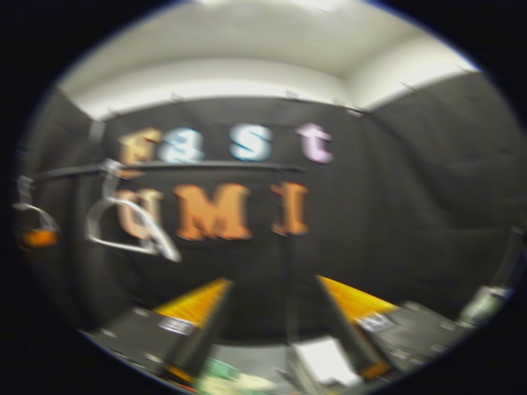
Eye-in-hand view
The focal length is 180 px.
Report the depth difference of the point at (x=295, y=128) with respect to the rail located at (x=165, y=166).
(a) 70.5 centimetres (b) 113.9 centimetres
a
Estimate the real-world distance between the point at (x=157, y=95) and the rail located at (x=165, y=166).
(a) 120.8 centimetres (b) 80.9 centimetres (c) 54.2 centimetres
a
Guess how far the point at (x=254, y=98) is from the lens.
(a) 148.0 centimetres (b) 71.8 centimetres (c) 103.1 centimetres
c
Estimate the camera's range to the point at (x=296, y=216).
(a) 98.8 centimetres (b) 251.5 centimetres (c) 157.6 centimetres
a
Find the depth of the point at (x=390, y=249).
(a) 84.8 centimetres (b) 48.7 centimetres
a
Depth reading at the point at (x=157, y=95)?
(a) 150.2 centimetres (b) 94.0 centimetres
b
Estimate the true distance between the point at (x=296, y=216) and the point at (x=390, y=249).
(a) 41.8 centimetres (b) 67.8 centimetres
b
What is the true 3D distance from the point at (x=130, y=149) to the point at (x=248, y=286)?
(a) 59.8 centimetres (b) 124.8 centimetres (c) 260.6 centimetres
b
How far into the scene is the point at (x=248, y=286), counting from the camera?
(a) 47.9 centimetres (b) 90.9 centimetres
b
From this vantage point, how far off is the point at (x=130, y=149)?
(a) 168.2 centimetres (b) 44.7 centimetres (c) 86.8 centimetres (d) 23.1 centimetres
c
